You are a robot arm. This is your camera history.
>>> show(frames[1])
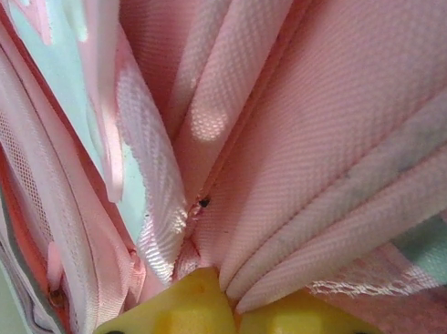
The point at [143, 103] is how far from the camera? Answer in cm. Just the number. 7.7
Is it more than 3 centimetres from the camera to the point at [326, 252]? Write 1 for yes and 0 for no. 1
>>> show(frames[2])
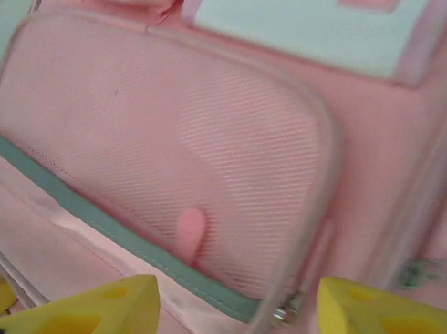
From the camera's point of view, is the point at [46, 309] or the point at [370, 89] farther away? point at [370, 89]
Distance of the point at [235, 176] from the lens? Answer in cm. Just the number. 15.4
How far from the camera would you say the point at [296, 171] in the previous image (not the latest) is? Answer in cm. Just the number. 6.5
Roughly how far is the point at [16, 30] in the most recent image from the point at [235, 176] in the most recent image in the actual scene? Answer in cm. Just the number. 18.5
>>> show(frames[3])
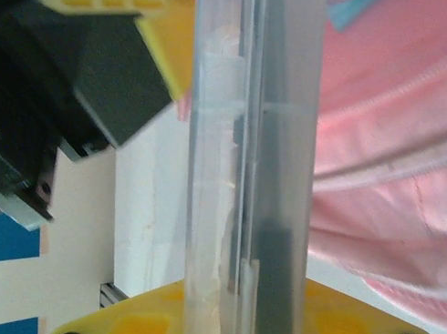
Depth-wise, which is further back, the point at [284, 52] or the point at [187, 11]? point at [187, 11]
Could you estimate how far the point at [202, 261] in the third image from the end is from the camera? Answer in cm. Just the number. 9.4
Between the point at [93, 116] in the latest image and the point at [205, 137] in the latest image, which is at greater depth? point at [93, 116] in the latest image
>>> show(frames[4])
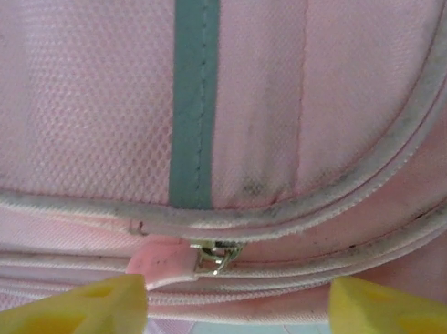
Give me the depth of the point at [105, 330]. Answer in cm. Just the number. 6.8
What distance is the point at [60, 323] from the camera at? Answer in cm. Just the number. 7.3
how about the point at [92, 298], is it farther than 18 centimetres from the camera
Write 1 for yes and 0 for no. 0
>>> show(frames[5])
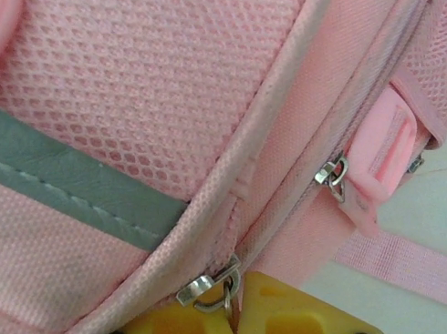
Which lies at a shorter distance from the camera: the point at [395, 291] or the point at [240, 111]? point at [240, 111]
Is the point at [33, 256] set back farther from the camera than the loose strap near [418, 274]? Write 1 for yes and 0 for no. 0
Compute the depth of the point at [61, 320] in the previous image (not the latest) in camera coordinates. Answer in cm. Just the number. 7.3
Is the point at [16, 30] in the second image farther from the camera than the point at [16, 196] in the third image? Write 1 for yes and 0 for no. 1
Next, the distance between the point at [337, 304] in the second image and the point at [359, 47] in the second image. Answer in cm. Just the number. 11.0
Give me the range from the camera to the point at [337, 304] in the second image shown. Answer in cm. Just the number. 7.6
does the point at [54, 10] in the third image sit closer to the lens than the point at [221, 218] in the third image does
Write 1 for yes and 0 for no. 0
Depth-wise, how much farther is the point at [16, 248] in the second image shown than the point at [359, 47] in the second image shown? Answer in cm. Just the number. 6.0
